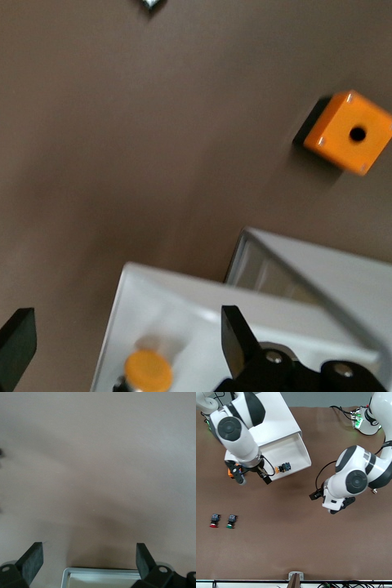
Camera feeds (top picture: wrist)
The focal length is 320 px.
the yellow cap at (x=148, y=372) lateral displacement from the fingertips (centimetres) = 1 right
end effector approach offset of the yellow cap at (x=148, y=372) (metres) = 0.06
